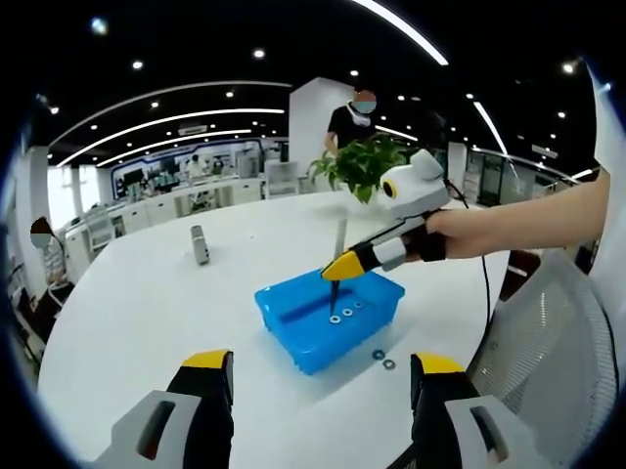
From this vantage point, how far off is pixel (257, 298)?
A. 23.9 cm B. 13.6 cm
A.
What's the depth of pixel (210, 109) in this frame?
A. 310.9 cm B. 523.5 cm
A.
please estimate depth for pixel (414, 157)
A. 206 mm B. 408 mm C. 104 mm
A.
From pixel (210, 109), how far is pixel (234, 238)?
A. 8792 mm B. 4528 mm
B.
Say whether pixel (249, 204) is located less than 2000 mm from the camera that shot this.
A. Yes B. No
A.
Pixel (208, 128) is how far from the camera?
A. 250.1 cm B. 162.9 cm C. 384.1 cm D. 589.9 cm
C.
